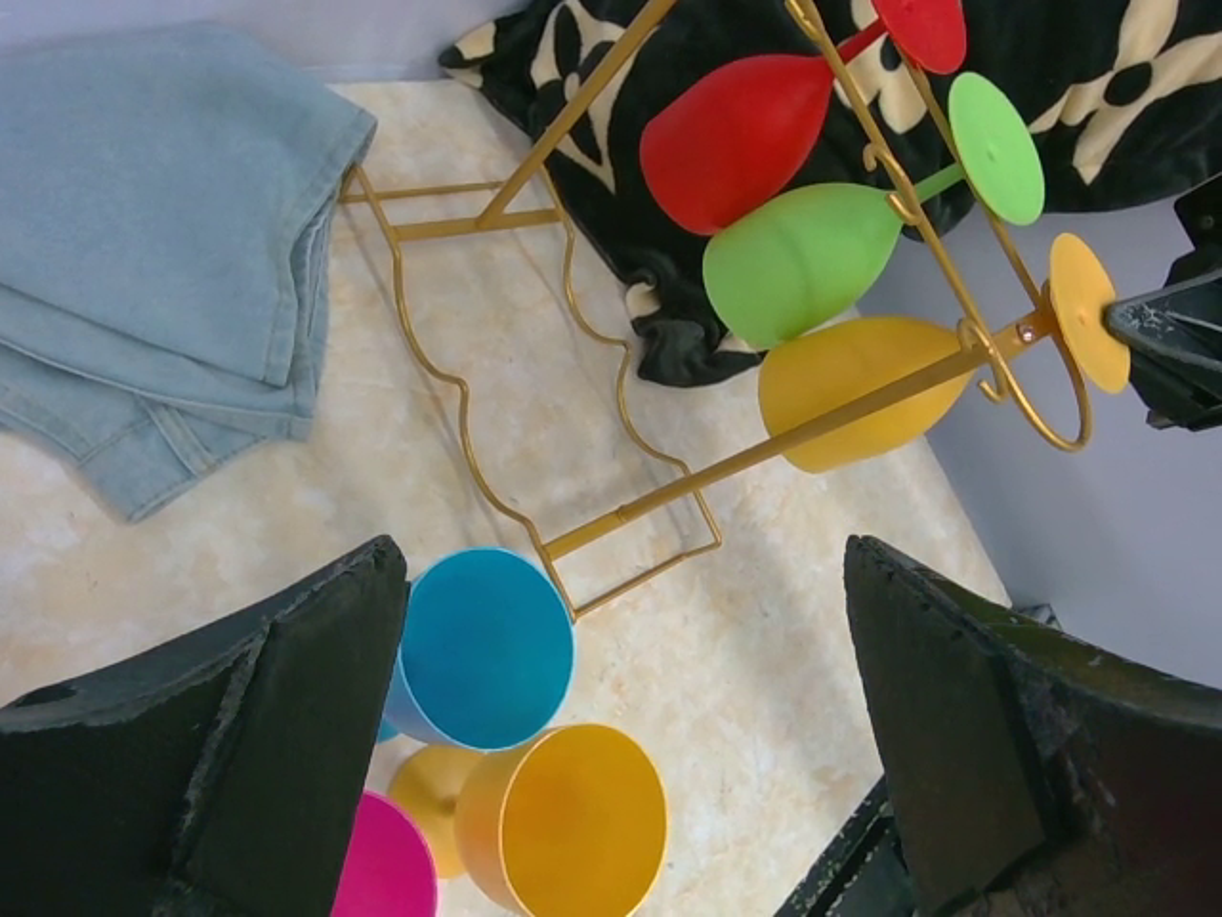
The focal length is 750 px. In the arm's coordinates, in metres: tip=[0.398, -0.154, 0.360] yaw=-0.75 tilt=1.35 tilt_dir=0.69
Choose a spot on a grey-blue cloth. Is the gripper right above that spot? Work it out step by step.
Grey-blue cloth: pixel (176, 163)
Spot straight below the gripper: (317, 716)
Offset right in the picture ≈ -0.141 m
Offset up in the picture ≈ 0.295 m
Picture right, in the arm's axes = (cos(yaw), sin(yaw)) = (cos(-0.75), sin(-0.75)) = (0.732, -0.682)
Picture up, in the arm's axes = (-sin(yaw), cos(yaw)) = (0.682, 0.732)
Move = offset right * picture right + offset up * picture up = -0.141 * (0.732, -0.682) + 0.295 * (0.682, 0.732) = (0.098, 0.312) m
Goal = tip + move = (0.398, -0.154) + (0.098, 0.312) = (0.496, 0.158) m
Distance to move = sqrt(0.098^2 + 0.312^2) = 0.327 m
Lined up (within 0.02 m)? 0.327 >= 0.02, so no
